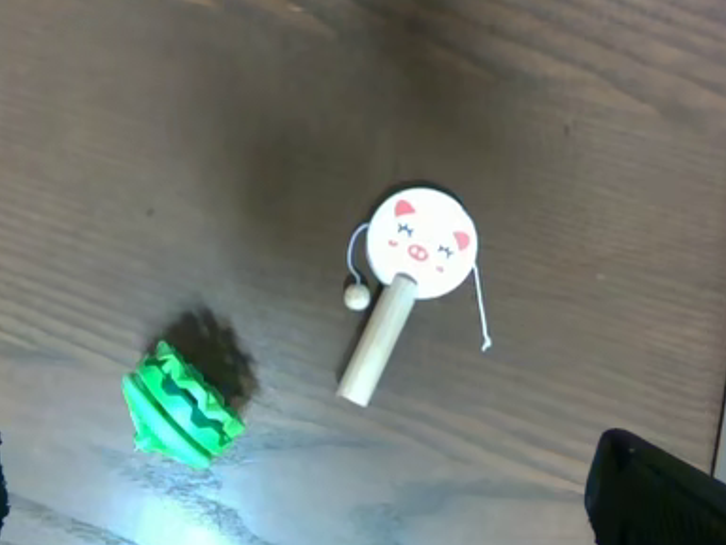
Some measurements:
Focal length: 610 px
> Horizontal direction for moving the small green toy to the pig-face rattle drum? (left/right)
right
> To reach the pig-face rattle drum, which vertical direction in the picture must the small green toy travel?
up
